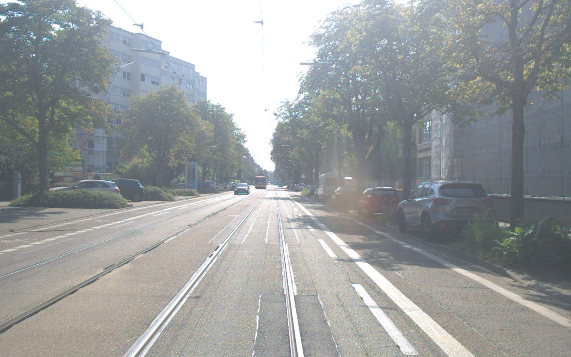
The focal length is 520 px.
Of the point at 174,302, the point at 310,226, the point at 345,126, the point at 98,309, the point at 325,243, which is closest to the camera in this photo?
the point at 98,309

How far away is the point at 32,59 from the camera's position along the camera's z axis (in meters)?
25.8

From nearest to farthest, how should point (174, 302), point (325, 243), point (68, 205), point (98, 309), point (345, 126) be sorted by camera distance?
point (98, 309) → point (174, 302) → point (325, 243) → point (68, 205) → point (345, 126)

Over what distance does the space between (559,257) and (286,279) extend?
501 centimetres

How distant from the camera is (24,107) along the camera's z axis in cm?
2729

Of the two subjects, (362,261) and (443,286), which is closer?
(443,286)

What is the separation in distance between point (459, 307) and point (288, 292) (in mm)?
2282

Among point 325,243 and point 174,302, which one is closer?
point 174,302

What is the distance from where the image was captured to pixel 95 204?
27.9 m

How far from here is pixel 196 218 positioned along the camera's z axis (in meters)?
21.2

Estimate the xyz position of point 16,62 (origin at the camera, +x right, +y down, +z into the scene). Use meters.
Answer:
(-13.78, -5.68, 26.89)

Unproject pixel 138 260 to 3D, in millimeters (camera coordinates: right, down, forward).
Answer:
(-2777, 1479, 9870)

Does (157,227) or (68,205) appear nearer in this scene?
(157,227)

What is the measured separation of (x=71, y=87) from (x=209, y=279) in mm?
23733

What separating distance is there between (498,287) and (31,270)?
24.6 feet

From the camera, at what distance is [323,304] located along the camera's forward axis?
6.52 m

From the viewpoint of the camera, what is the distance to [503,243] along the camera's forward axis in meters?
10.6

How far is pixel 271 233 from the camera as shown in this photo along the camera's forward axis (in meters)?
15.4

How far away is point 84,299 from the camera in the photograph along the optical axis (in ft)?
21.5

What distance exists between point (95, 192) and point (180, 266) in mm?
20808

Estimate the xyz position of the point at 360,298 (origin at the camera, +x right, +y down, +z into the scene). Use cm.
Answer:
(100, 153, 697)

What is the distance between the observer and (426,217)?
14926mm

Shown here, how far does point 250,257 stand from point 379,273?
9.25 ft
